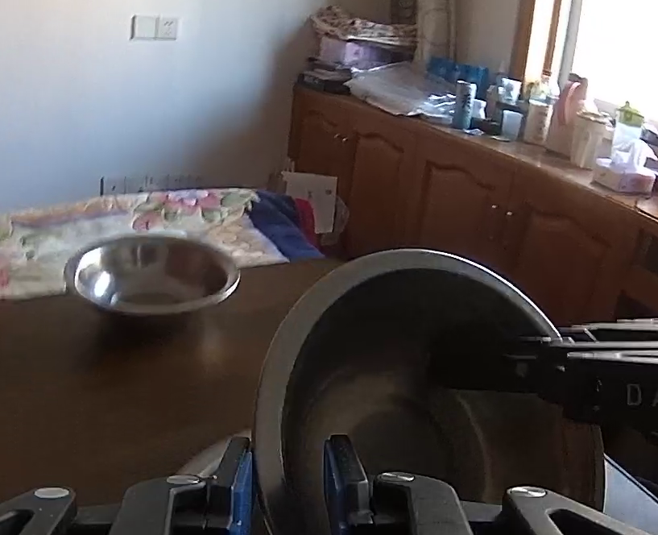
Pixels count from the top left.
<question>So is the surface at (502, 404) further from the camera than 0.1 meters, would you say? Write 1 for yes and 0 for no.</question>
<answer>1</answer>
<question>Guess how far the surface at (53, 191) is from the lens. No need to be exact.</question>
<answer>about 2.0 meters</answer>
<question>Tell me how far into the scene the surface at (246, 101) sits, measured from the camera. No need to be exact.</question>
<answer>about 2.2 meters</answer>
